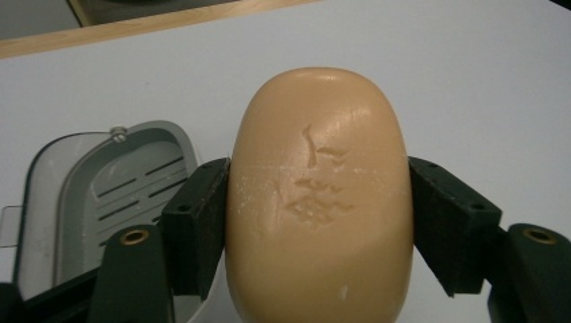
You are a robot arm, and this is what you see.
Distance of the spot at pixel (294,273) relative to the open grey soap dish @ (101,195)? Roughly is fine. Say it as you would aloud.
=> Fifteen centimetres
Report the depth value at the open grey soap dish @ (101,195). Roughly is fine. Say it as you would aloud.
=> Seventeen centimetres
What's the camera depth reading for the spot at pixel (353,32)? Roughly is fine. Say it as you would aloud.
=> Thirty-six centimetres
How big is the depth gap between the spot at pixel (132,179) and the spot at pixel (345,263)? Roughly is fine. Say it as you would aloud.
=> Eleven centimetres
